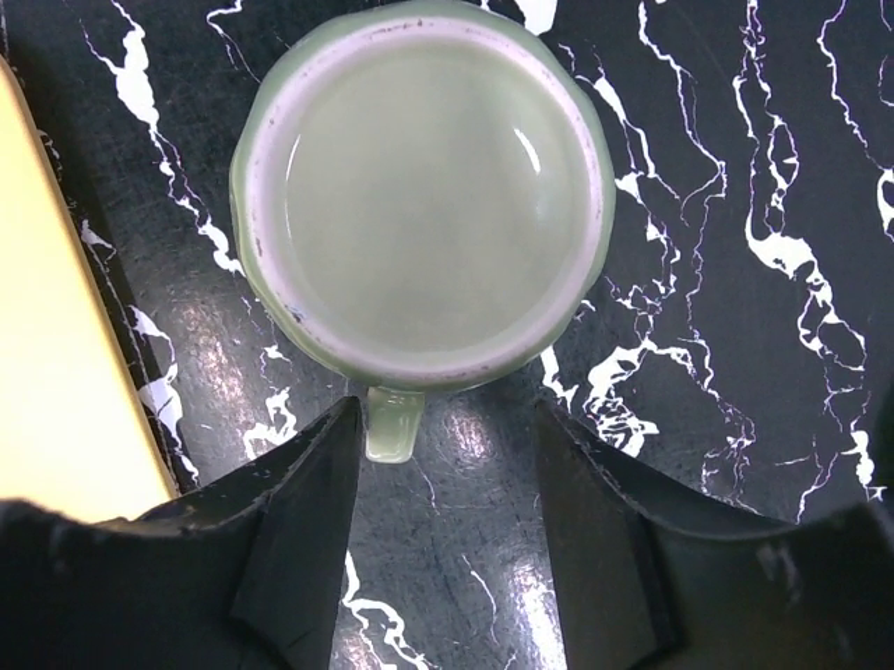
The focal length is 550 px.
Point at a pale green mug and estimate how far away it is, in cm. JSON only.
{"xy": [423, 180], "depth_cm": 10.4}
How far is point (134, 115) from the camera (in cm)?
17.5
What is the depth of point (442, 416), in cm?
21.5
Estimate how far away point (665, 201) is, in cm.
20.3
